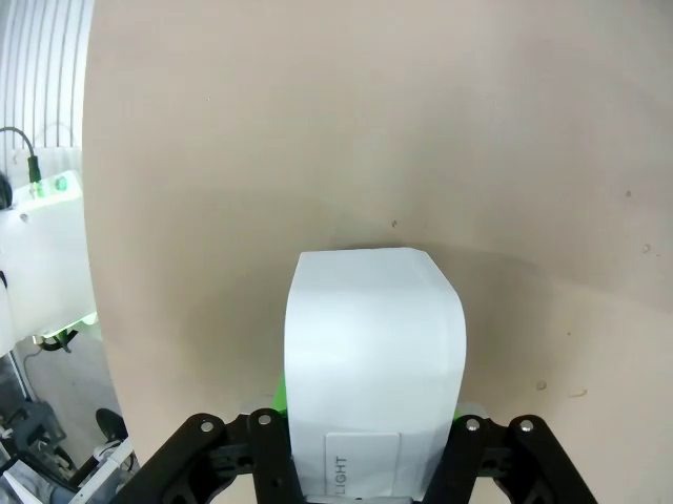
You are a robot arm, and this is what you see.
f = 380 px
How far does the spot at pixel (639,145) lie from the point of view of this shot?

95 millimeters

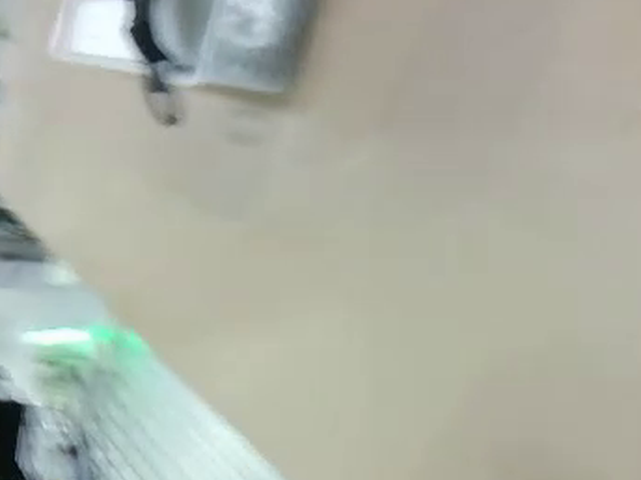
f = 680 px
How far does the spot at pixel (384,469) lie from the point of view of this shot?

353 millimeters

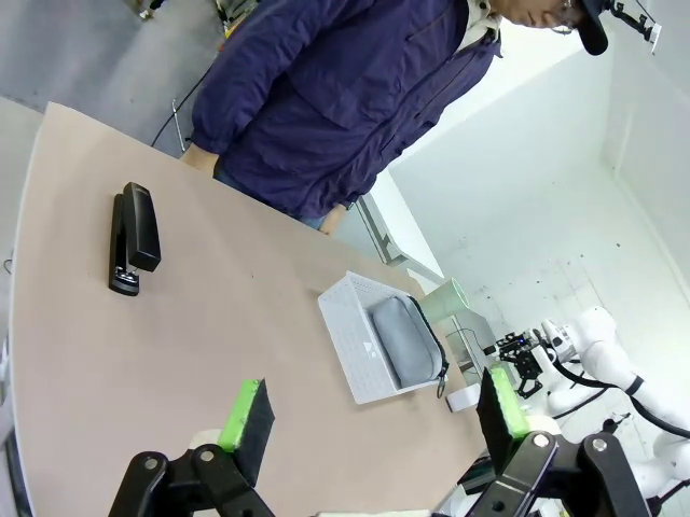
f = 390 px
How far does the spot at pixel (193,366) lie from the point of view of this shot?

368 millimeters

